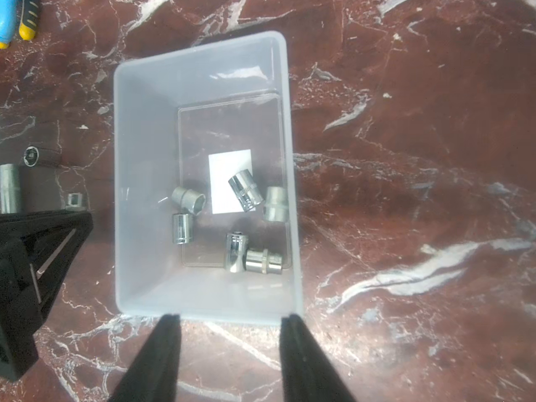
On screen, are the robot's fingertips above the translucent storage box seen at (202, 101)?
no
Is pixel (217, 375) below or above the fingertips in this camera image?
below
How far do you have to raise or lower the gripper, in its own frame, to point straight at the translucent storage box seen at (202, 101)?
up by 1.1 in
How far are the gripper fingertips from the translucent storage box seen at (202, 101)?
about 7.0 in
